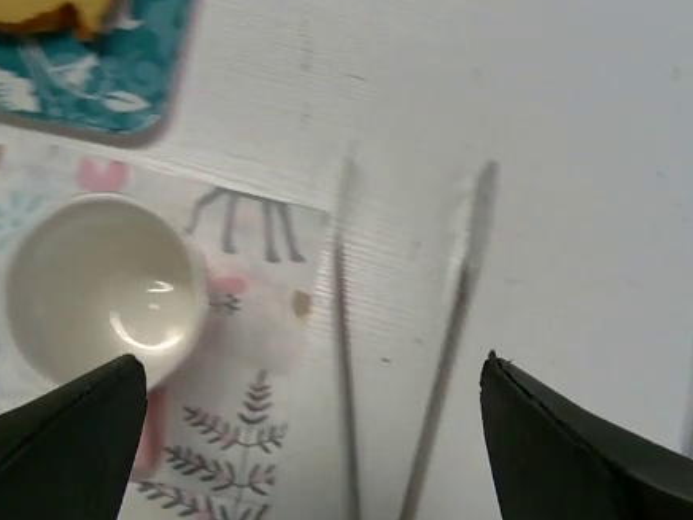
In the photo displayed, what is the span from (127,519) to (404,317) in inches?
7.64

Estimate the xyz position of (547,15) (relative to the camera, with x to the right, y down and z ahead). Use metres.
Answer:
(0.130, -0.158, 0.413)

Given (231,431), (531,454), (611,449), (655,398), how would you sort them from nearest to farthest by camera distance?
(611,449), (531,454), (231,431), (655,398)

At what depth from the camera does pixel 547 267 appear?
386 mm

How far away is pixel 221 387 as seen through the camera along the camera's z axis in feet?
1.15

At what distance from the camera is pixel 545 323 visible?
380 mm

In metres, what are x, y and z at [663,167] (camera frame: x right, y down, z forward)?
(0.204, -0.059, 0.406)

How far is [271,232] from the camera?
0.37 meters

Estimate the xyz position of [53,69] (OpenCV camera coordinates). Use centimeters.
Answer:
(-17.1, -11.1, 36.6)

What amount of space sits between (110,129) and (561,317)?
292 mm

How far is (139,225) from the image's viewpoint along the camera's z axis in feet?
0.87

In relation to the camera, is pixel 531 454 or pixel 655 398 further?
pixel 655 398

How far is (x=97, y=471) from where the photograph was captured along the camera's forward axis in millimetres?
117

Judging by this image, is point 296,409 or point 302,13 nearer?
point 296,409

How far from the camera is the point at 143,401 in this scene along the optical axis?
14.6 centimetres

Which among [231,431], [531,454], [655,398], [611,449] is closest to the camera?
[611,449]

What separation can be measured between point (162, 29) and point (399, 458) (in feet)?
0.95

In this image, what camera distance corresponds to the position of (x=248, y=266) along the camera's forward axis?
1.194 feet

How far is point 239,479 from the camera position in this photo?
344 millimetres

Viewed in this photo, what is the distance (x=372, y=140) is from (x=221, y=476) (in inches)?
8.53

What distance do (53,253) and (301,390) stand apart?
15.7cm

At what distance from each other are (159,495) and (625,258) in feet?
1.03

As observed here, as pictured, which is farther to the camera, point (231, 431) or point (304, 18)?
point (304, 18)
